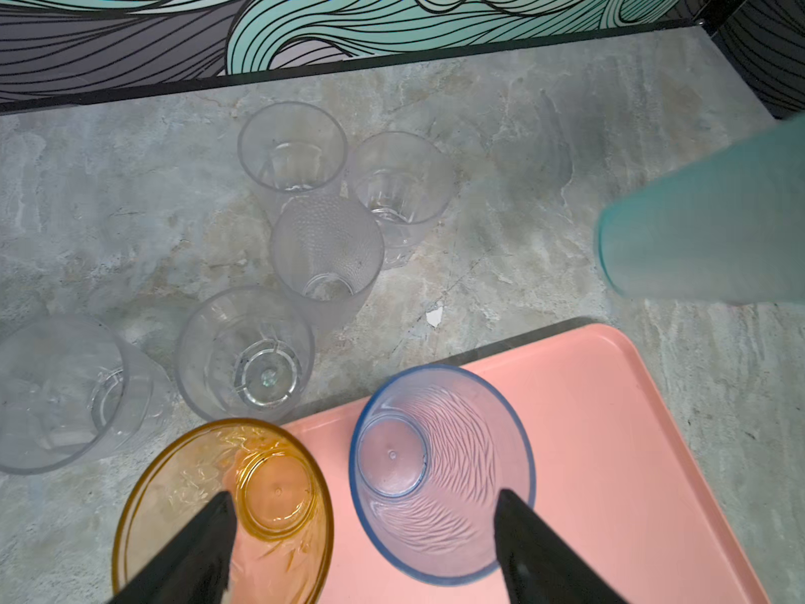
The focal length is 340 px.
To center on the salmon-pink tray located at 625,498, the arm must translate right.
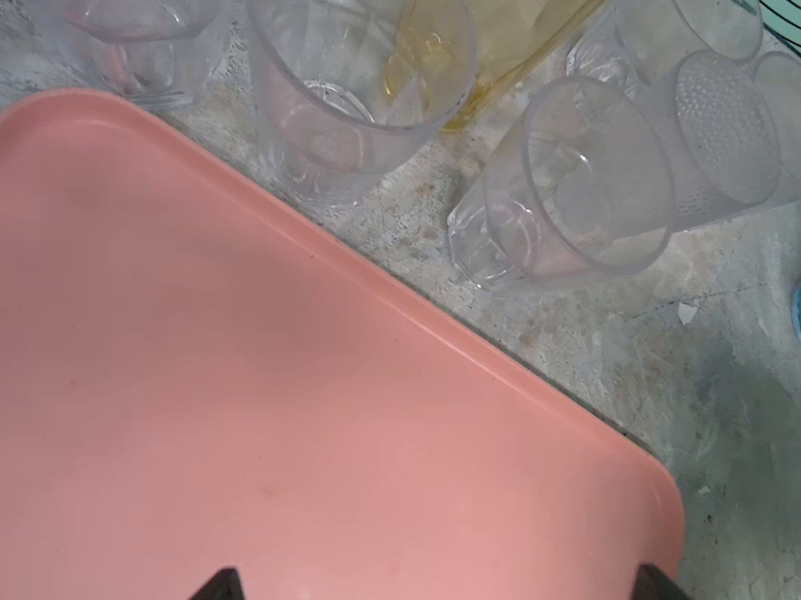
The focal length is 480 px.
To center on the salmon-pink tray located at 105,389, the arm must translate left.
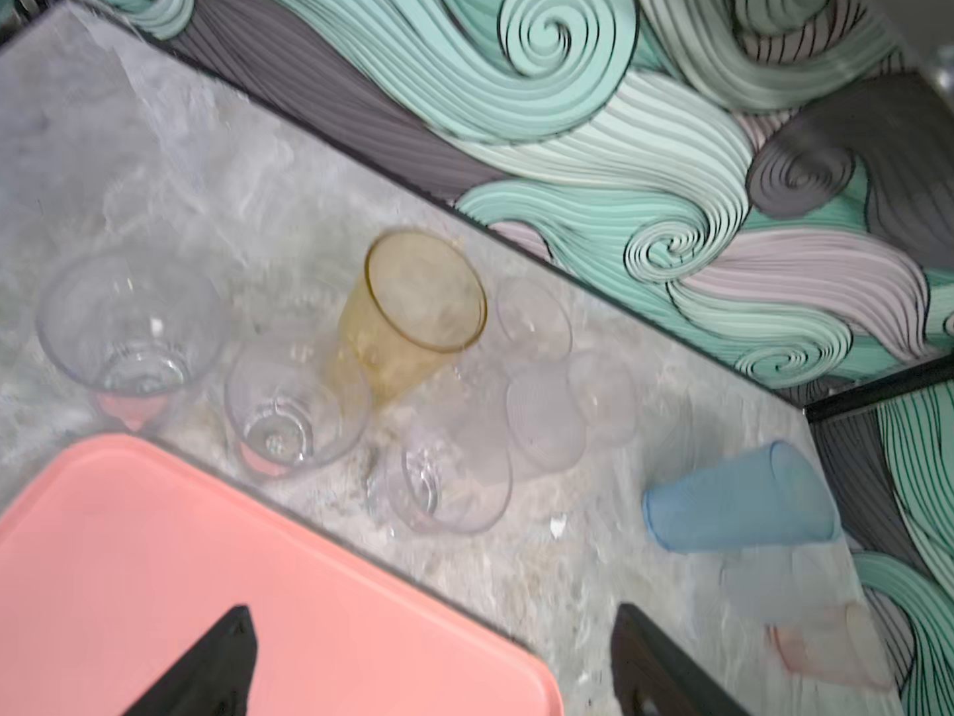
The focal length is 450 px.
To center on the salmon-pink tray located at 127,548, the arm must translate left.
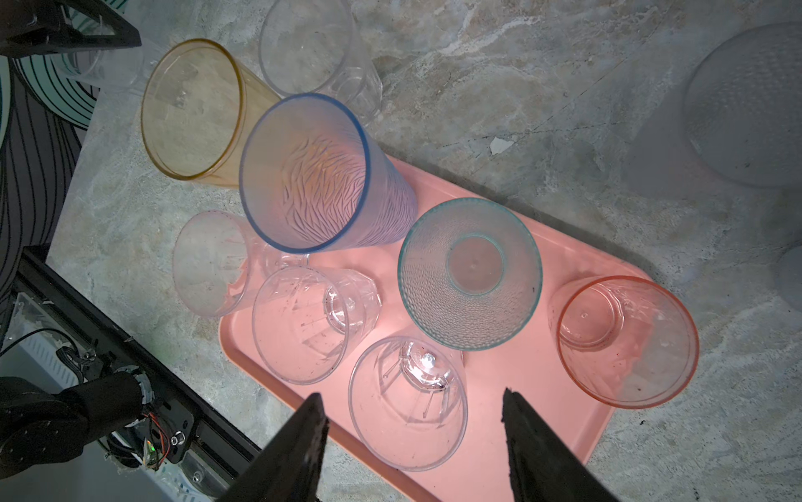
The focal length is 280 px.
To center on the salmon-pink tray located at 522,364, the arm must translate right.
